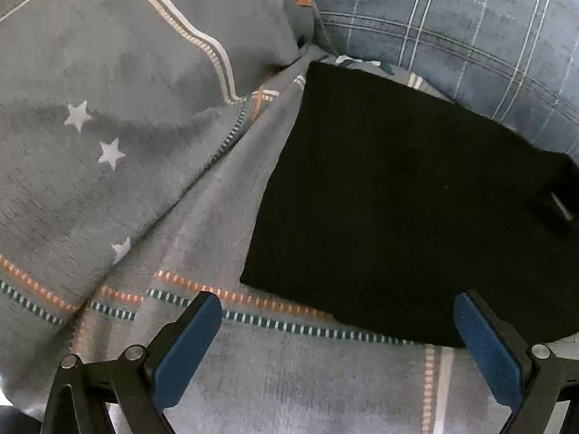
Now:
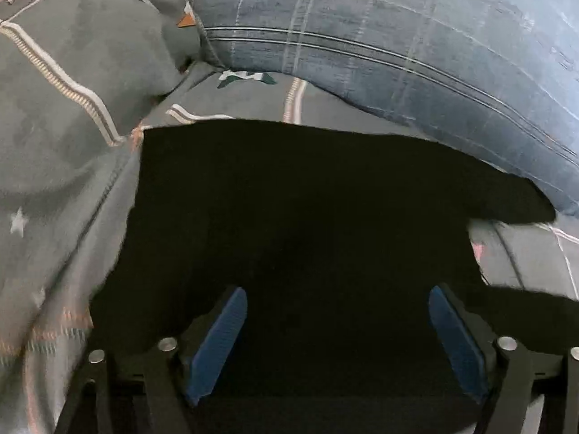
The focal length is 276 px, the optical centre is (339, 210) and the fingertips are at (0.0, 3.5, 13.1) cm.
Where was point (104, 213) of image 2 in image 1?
[222, 166]
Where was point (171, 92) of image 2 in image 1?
[288, 66]
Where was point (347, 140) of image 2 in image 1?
[470, 126]
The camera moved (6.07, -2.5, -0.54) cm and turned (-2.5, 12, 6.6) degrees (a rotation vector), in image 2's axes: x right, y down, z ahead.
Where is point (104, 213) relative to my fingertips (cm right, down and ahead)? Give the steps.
Same point in image 1: (222, 166)
Lens distortion: too large to triangulate
Depth ≈ 14.0 cm
Right of the camera ≈ -16.3 cm
Down from the camera ≈ 0.2 cm
From the fingertips = (right, down, depth) - fingertips = (-16.3, 0.2, 14.0) - (0.0, 3.5, 13.1) = (-16.3, -3.3, 0.9) cm
Between the fingers? no
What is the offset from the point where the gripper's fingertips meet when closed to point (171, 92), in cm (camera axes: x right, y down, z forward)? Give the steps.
Same point in image 1: (288, 66)
Lens distortion: too large to triangulate
Depth ≈ 24.0 cm
Right of the camera ≈ -18.4 cm
Down from the camera ≈ -12.8 cm
From the fingertips = (right, down, depth) - fingertips = (-18.4, -12.8, 24.0) - (0.0, 3.5, 13.1) = (-18.4, -16.3, 10.9) cm
Between the fingers? no
